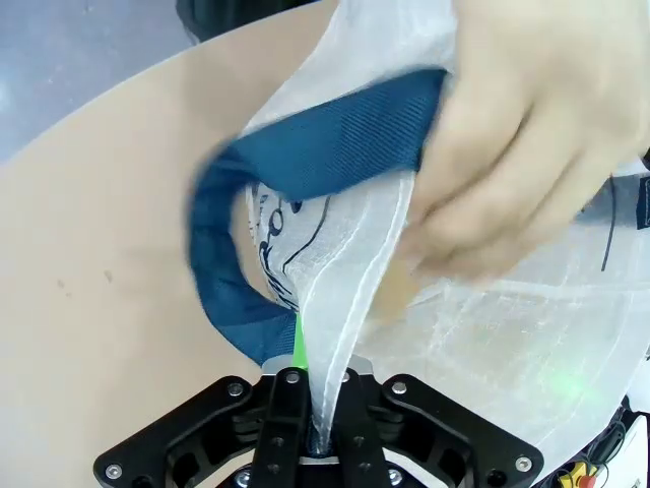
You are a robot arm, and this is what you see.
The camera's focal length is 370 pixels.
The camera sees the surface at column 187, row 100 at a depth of 36.1 cm.
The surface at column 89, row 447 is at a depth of 31.8 cm.
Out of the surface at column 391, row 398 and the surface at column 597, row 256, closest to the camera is the surface at column 391, row 398.
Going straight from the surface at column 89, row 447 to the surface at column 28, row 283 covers 20.0 cm.
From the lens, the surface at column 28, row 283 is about 31.1 cm away.
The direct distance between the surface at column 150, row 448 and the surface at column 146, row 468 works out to 0.7 cm.
